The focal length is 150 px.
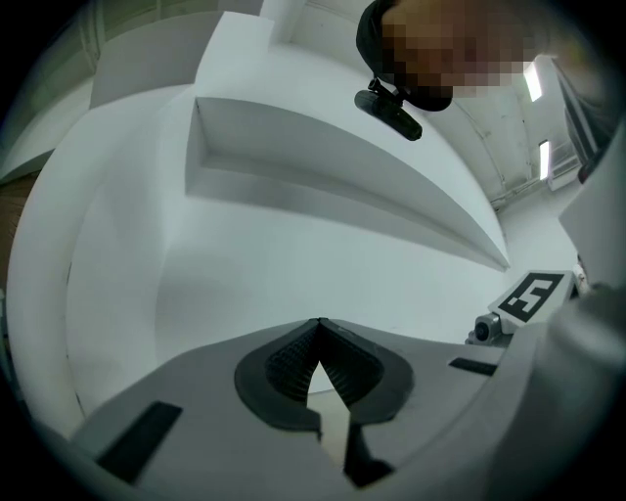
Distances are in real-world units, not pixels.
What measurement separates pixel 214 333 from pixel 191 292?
92 millimetres

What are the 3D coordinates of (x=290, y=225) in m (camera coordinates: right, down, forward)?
(-0.057, -0.052, 0.345)

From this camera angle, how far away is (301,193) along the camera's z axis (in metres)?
0.380

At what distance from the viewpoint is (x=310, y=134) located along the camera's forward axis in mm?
276

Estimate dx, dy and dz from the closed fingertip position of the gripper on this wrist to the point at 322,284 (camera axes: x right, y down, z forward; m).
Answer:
(0.009, 0.032, 0.225)

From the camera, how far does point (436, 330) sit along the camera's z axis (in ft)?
1.477

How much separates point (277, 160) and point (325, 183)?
0.494 feet

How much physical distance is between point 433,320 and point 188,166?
3.035 feet

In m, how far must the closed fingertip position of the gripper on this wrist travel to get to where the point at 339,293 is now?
0.247

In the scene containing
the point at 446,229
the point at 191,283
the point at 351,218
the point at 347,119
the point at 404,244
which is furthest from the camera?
the point at 446,229

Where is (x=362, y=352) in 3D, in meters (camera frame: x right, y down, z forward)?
(0.025, 0.054, 0.064)

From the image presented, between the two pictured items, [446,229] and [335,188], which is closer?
[335,188]

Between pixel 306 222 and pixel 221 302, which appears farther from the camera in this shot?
pixel 306 222

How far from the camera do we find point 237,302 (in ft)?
0.852

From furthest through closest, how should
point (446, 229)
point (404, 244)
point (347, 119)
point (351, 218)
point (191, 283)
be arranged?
point (446, 229) → point (404, 244) → point (351, 218) → point (347, 119) → point (191, 283)

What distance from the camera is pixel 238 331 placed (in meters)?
0.245

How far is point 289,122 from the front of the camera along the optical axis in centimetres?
24.8

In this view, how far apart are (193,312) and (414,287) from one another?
62.5 centimetres

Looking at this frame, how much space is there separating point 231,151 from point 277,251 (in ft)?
0.942

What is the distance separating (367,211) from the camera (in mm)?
450

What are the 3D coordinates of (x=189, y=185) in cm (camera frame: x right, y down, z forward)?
(-29.7, -14.7, 27.0)

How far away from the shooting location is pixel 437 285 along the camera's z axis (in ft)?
1.678

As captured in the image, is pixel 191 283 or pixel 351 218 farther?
pixel 351 218

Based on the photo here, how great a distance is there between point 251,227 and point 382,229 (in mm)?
393

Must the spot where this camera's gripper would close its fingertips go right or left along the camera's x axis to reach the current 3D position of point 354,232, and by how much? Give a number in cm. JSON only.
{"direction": "right", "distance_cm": 10.5}

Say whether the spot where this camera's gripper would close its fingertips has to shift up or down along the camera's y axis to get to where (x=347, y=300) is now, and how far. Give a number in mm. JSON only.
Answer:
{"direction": "down", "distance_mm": 79}

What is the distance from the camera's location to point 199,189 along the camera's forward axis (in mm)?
282
